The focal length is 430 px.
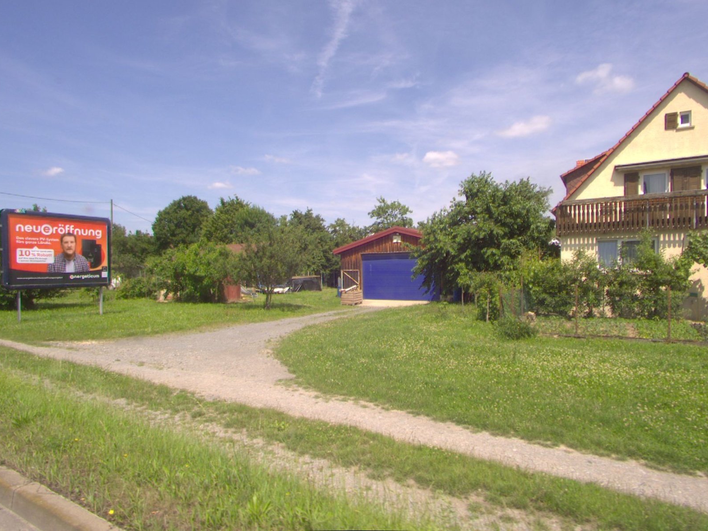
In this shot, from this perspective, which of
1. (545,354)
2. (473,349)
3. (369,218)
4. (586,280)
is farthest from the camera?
(369,218)

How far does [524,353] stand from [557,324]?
581cm

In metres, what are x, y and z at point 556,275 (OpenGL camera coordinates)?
(7.87, -0.36, -16.87)

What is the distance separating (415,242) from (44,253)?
67.5 ft

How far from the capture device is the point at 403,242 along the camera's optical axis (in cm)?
2455

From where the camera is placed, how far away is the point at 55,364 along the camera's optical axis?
8567 millimetres

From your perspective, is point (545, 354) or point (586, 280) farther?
point (586, 280)

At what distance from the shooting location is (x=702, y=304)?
15635 mm

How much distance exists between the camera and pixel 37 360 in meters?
9.05

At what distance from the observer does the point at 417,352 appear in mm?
9456

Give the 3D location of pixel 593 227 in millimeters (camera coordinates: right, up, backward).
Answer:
(9470, 1436, -17151)

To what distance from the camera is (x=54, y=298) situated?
22.6m

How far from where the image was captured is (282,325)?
55.2 feet

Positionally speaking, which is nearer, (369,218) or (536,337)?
(536,337)

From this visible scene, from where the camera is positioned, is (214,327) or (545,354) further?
(214,327)

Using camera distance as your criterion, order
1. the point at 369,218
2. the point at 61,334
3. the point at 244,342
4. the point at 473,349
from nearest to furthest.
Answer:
the point at 473,349
the point at 244,342
the point at 61,334
the point at 369,218

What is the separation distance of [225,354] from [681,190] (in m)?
18.4

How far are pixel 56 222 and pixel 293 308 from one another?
11169 mm

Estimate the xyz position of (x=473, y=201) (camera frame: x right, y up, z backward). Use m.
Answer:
(6.57, 3.37, -23.97)

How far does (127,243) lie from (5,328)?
145 ft

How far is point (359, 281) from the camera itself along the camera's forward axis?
31848 millimetres

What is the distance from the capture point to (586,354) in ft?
29.4

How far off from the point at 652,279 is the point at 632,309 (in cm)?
115
